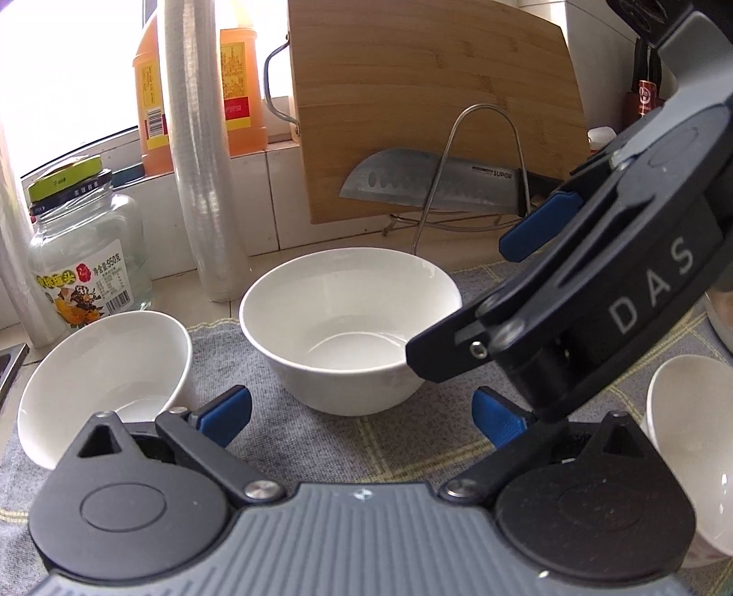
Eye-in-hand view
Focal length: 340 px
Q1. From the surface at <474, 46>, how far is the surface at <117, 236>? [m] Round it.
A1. The distance is about 0.37 m.

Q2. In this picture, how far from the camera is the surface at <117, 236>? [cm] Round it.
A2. It's roughly 21 cm from the lens.

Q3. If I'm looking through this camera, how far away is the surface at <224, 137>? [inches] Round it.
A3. 9 in from the camera.

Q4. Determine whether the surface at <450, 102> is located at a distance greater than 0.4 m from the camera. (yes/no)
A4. no

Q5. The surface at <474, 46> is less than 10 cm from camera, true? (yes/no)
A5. no

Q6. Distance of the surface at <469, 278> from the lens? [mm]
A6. The camera is 283 mm from the surface at <469, 278>.

